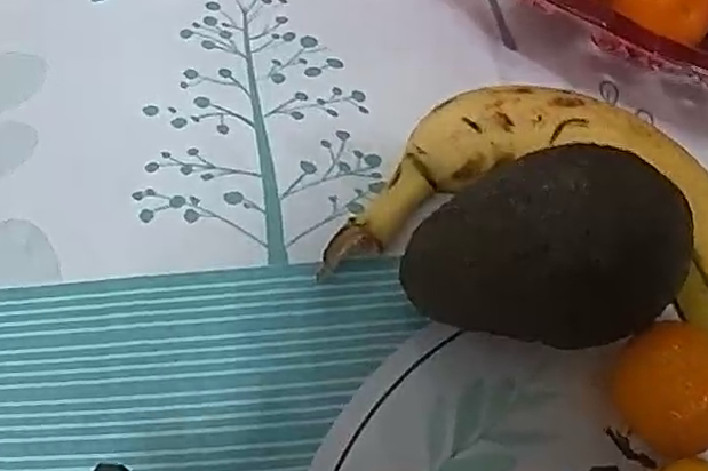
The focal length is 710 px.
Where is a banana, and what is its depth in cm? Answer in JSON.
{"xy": [469, 133], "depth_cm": 21.1}
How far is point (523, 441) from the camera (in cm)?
19.6
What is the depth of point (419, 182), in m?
0.216
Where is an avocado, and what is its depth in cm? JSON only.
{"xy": [565, 247], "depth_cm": 17.1}
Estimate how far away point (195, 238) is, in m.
0.218
